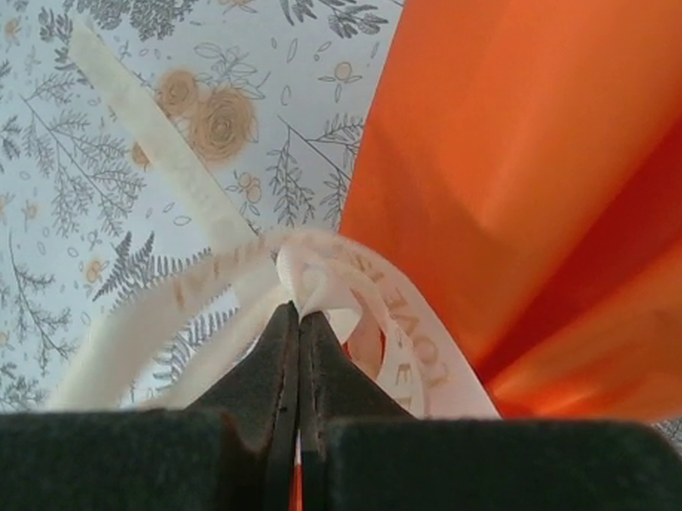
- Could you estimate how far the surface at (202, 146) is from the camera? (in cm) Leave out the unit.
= 32.7
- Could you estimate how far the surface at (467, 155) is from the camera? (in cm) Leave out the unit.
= 18.3
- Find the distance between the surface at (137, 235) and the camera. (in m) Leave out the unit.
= 0.341
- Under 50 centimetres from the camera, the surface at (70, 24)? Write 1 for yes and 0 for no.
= 1
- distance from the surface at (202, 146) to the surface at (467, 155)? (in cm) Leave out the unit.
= 18.8
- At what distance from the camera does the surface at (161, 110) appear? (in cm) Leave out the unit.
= 34.4
